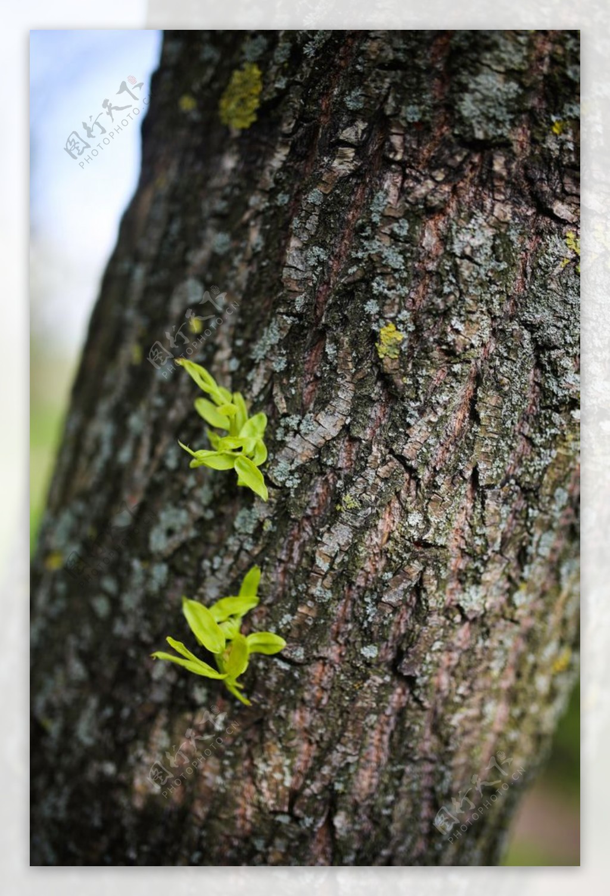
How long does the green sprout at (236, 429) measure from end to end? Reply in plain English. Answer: Roughly 62 mm at its longest.
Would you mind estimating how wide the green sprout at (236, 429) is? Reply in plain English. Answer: The green sprout at (236, 429): about 33 mm.
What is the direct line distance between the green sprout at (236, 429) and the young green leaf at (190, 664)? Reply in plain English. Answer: Close to 90 mm.
